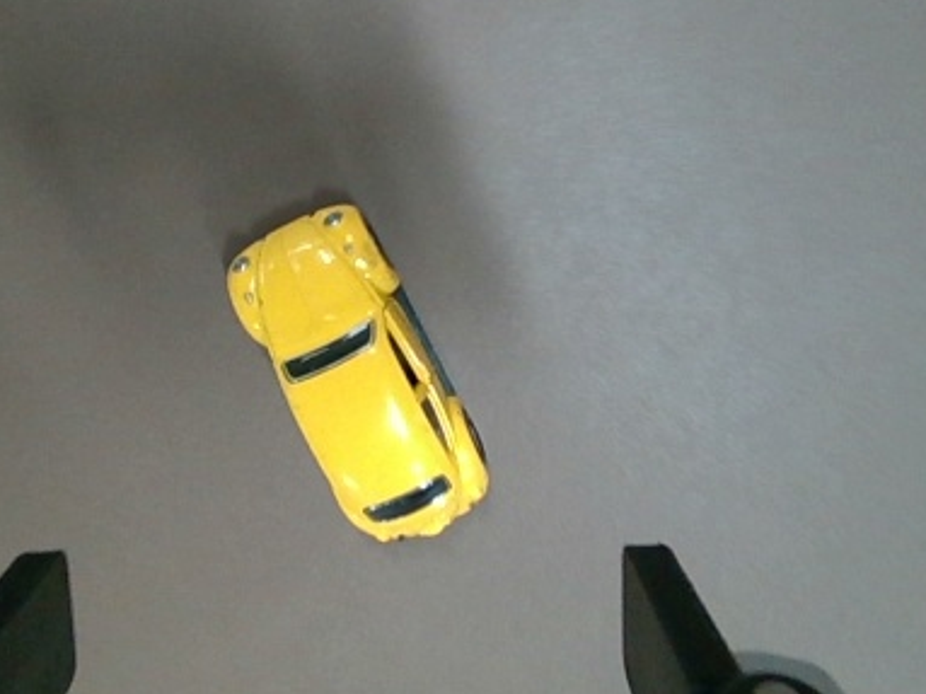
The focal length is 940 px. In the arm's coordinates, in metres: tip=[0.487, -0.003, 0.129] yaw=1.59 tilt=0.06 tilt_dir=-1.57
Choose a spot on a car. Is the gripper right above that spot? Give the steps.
Car: at (359, 373)
Where the gripper would land: (389, 394)
Error right in the image ≈ -0.008 m
Error up in the image ≈ 0.005 m
Image right, in the arm's axes = (cos(yaw), sin(yaw)) = (cos(1.59), sin(1.59)) = (-0.019, 1.000)
Image up, in the arm's axes = (-sin(yaw), cos(yaw)) = (-1.000, -0.019)
Move = error right · image right + error up · image up = -0.008 · (-0.019, 1.000) + 0.005 · (-1.000, -0.019) = (-0.005, -0.008) m
Target = tip + move = (0.487, -0.003) + (-0.005, -0.008) = (0.482, -0.011) m
Length of the move = √((-0.005)² + (-0.008)²) = 0.009 m
Lined up (within 0.02 m)? 0.009 < 0.02, so yes
